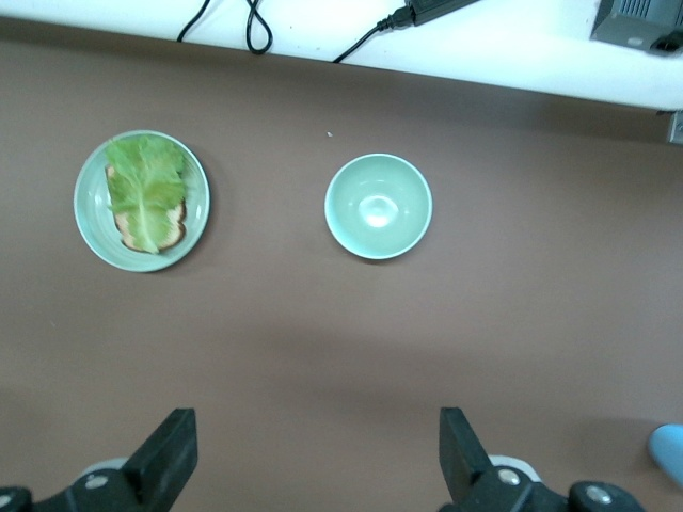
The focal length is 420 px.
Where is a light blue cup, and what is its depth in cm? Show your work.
Pixel: (378, 200)
Opposite edges: (324, 206), (431, 206)
Size in pixels = 431 - 324 = 107 px
Real size ~ 13.7 cm
Depth = focal length * real size / size in pixels = 420 * 13.7 / 107 = 53.8 cm
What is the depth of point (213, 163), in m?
0.600
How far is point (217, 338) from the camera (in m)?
0.592
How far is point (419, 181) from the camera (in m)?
0.532
